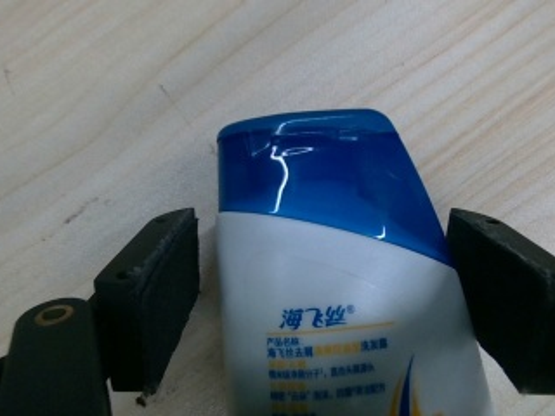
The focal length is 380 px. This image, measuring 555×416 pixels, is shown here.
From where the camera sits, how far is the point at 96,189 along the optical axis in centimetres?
11.6

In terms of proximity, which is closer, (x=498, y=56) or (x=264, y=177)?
(x=264, y=177)

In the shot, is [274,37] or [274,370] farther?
[274,37]

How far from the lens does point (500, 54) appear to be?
4.43 inches

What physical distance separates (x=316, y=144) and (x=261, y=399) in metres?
0.051

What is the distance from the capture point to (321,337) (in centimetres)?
7.4

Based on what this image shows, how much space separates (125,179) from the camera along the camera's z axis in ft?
0.380

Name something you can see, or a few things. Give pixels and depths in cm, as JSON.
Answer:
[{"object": "white shampoo bottle", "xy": [337, 304], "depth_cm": 7.6}, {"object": "blue cap", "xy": [328, 177], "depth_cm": 8.1}]

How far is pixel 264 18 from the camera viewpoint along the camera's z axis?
119 mm

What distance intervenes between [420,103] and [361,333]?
2.88 inches

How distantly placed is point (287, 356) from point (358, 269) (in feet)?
0.073

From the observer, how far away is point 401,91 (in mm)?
113

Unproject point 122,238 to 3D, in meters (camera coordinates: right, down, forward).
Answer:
(-0.047, 0.009, 0.114)

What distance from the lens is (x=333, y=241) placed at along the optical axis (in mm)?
77

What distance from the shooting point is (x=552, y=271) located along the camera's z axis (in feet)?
0.206

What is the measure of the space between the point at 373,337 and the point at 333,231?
22 millimetres

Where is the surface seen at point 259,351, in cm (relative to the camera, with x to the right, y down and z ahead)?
(-0.3, 2.6, 6.8)
